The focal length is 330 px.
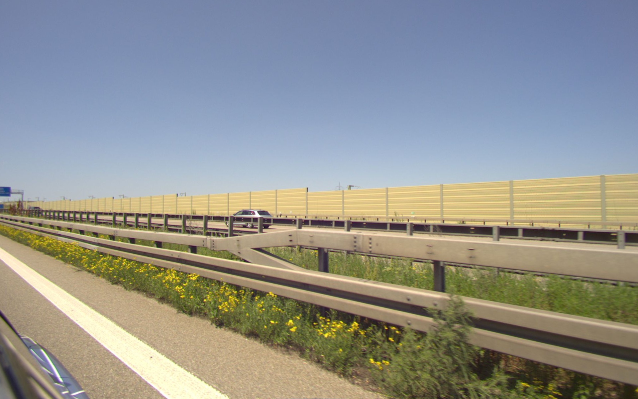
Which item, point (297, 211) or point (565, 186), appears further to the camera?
point (297, 211)

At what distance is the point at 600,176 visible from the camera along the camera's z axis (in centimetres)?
2057

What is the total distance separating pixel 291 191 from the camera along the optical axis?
3846 cm

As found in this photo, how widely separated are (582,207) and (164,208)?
58070mm

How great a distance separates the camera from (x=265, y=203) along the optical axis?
136 feet

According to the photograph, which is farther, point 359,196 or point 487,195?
point 359,196

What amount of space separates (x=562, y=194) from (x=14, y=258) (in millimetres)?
27912

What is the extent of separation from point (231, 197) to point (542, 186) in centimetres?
3594

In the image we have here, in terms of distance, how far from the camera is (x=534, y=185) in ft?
75.0

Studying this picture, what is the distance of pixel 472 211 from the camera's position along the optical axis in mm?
25456

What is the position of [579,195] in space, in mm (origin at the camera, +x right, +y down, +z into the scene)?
(16974, -196, 21229)

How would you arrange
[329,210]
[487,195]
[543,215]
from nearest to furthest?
[543,215]
[487,195]
[329,210]

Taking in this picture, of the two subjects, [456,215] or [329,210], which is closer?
[456,215]

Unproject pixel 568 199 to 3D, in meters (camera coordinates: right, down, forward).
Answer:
(16.58, 0.06, 21.58)

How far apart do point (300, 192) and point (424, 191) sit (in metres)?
14.4

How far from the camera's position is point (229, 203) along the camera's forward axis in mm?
46424

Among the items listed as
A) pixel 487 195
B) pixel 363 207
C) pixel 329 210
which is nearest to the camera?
pixel 487 195

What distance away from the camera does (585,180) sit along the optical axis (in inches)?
830

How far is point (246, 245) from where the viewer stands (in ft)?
41.5

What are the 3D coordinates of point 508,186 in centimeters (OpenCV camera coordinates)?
(1402, -85, 2385)

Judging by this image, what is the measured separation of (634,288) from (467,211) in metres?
25.5

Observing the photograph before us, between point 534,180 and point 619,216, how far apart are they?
4.86 meters

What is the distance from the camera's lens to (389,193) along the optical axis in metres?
30.2
